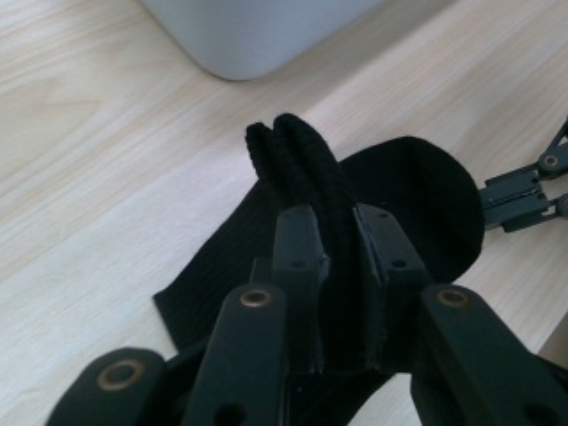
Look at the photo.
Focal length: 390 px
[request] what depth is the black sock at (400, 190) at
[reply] 18.8 centimeters
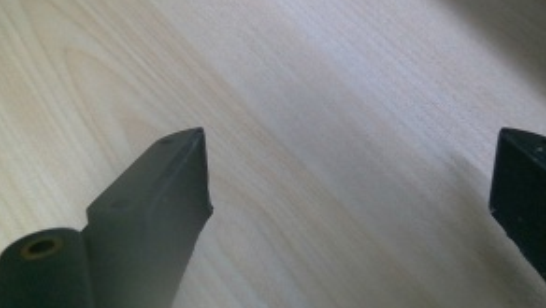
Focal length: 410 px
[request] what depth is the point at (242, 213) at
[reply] 14.1 centimeters
